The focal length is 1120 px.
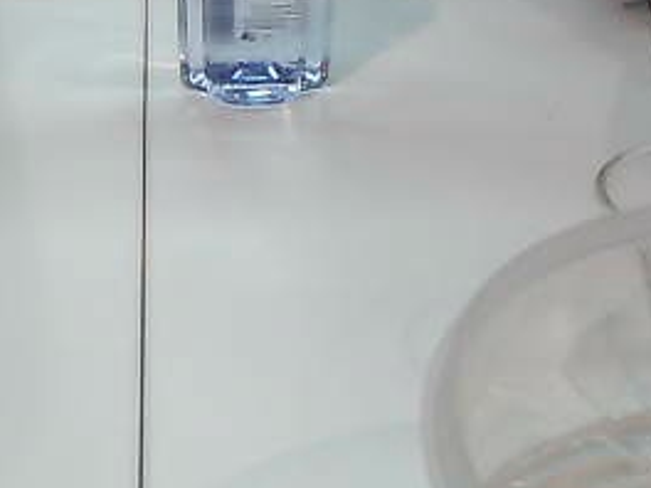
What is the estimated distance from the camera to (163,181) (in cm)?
40.2

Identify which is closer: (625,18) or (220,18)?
(220,18)

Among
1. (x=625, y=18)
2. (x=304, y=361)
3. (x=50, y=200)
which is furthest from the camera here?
(x=625, y=18)

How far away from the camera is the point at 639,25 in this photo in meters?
0.531

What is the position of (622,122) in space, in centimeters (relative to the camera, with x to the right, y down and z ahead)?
(11.0, -4.4, 45.1)

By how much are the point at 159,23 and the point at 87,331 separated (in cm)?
23.5

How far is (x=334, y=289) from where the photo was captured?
0.349 meters

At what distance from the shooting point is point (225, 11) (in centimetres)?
44.1

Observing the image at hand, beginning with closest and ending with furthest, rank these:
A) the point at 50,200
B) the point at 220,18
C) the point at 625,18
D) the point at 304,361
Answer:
the point at 304,361 < the point at 50,200 < the point at 220,18 < the point at 625,18

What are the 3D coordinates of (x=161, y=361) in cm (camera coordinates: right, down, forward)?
(-4.6, 3.3, 31.5)

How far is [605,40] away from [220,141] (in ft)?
0.610

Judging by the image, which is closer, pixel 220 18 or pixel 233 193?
pixel 233 193

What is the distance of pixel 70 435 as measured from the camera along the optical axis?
287 mm

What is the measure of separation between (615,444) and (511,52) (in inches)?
10.65

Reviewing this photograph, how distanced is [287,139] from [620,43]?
0.166 meters

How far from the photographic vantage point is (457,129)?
44.3 centimetres

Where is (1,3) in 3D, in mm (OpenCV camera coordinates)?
(-155, -115, 539)

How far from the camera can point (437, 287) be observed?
35.3 cm

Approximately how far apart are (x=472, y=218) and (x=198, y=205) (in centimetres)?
9.2

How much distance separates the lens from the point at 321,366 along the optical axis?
31.7cm

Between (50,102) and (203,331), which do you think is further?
(50,102)

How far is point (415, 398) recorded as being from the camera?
308 mm

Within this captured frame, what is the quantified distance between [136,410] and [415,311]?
9.2 centimetres
